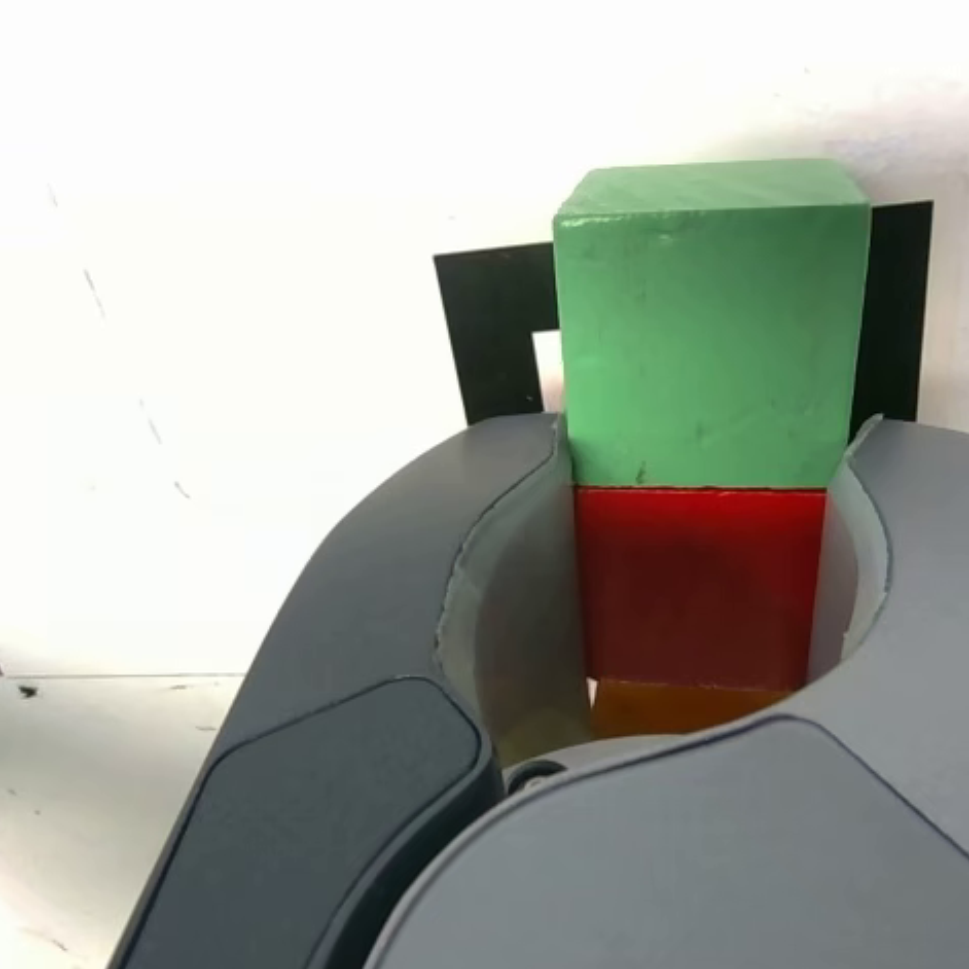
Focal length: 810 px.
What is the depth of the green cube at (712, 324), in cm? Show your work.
Actual span ≈ 3.8 cm
Edges: (560, 324), (858, 324)
Apparent span = 858 - 560 = 298 px
Depth = focal length * actual span / apparent span = 810 * 3.8 / 298 = 10.3 cm
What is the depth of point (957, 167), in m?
0.146
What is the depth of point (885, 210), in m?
0.150
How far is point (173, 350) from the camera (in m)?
0.181
